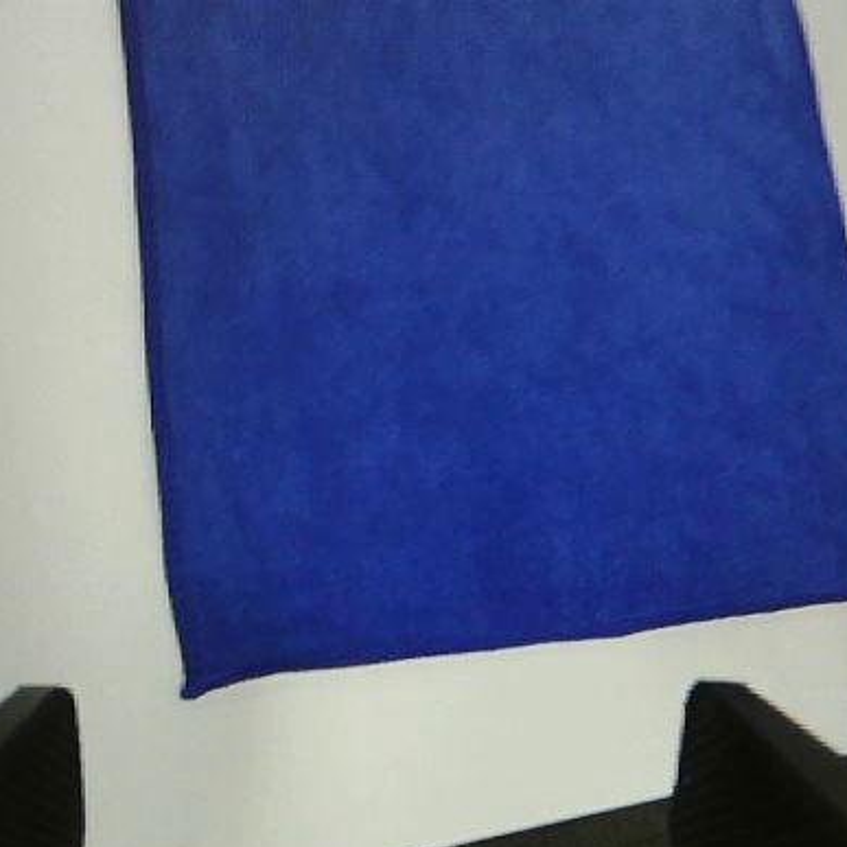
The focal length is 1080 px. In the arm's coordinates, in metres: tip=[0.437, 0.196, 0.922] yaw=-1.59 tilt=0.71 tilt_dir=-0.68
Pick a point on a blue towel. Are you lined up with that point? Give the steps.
Blue towel: at (511, 360)
Where the gripper would land if lowered straight down: (22, 702)
Error right in the picture ≈ 0.164 m
Error up in the picture ≈ 0.121 m
Picture right, in the arm's axes = (cos(yaw), sin(yaw)) = (cos(-1.59), sin(-1.59)) = (-0.019, -1.000)
Picture up, in the arm's axes = (-sin(yaw), cos(yaw)) = (1.000, -0.019)
Move = error right × picture right + error up × picture up = 0.164 × (-0.019, -1.000) + 0.121 × (1.000, -0.019) = (0.118, -0.166) m
Goal = tip + move = (0.437, 0.196) + (0.118, -0.166) = (0.555, 0.030) m
Distance to move = √(0.118² + (-0.166)²) = 0.204 m
Lined up (within 0.02 m)? 0.204 ≥ 0.02, so no
